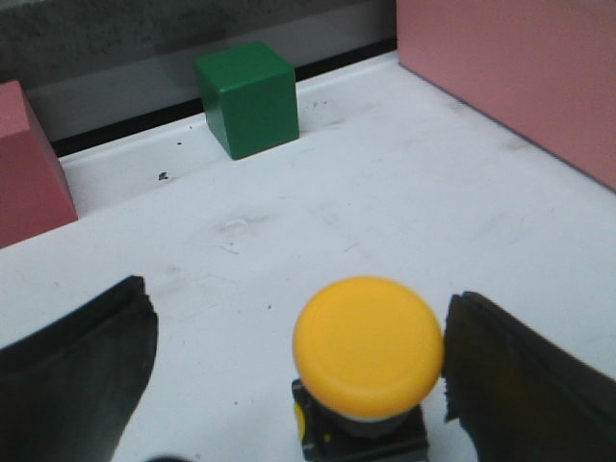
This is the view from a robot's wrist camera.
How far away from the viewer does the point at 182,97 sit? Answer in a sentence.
It's roughly 34.0 cm from the lens.
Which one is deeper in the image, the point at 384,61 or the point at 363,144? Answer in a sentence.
The point at 384,61 is deeper.
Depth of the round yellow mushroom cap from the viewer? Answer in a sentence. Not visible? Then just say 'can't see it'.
The camera is 11.5 cm from the round yellow mushroom cap.
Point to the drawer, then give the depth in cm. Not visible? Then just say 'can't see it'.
can't see it
